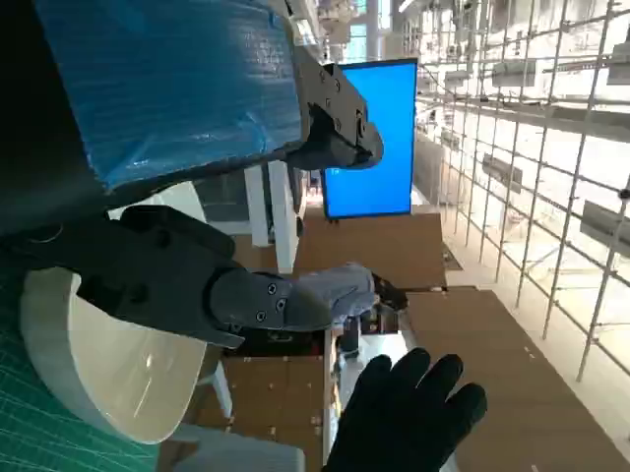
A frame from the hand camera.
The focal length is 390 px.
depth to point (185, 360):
368 mm
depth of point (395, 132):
1215 mm
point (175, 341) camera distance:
377 mm
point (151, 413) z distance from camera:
318 mm
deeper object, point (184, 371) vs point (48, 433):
point (184, 371)
